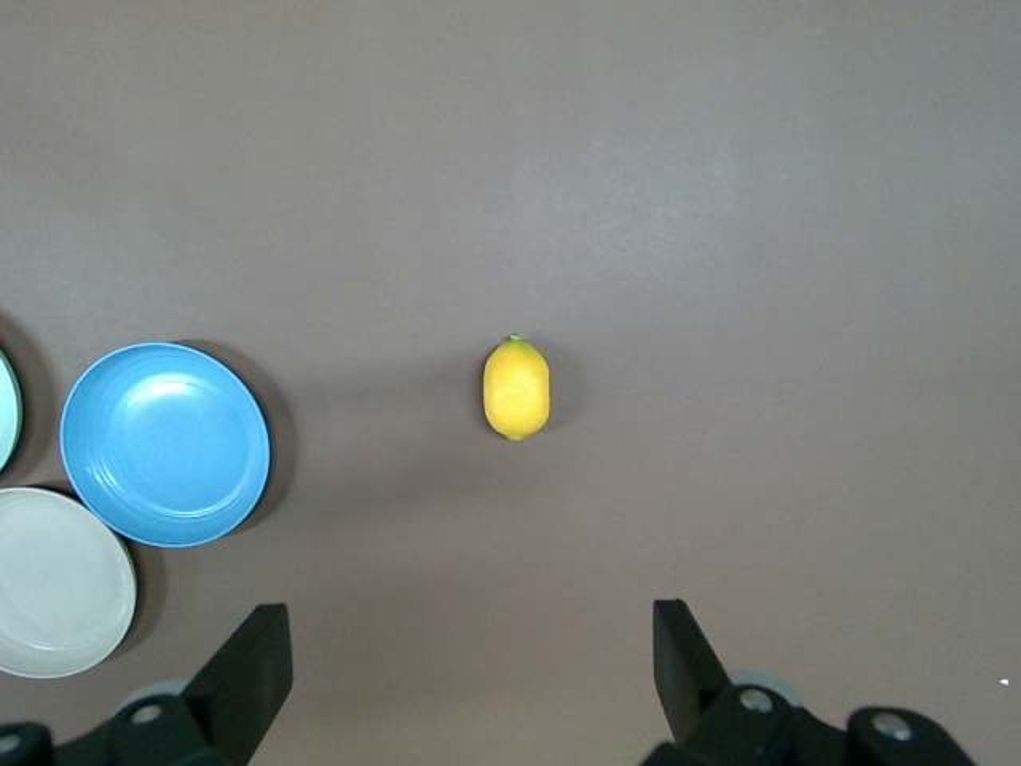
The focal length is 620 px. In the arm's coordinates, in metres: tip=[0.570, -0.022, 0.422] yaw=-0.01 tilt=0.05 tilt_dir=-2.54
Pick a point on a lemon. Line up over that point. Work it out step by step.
Lemon: pixel (516, 375)
Spot straight below the gripper: (515, 393)
Error right in the picture ≈ 0.000 m
Error up in the picture ≈ 0.015 m
Picture right, in the arm's axes = (cos(yaw), sin(yaw)) = (cos(-0.01), sin(-0.01)) = (1.000, -0.010)
Picture up, in the arm's axes = (-sin(yaw), cos(yaw)) = (0.010, 1.000)
Move = error right * picture right + error up * picture up = 0.000 * (1.000, -0.010) + 0.015 * (0.010, 1.000) = (0.000, 0.015) m
New position = tip + move = (0.570, -0.022) + (0.000, 0.015) = (0.570, -0.007) m
Length of the move = sqrt(0.000^2 + 0.015^2) = 0.015 m
Lined up already (within 0.02 m)? 0.015 < 0.02, so yes
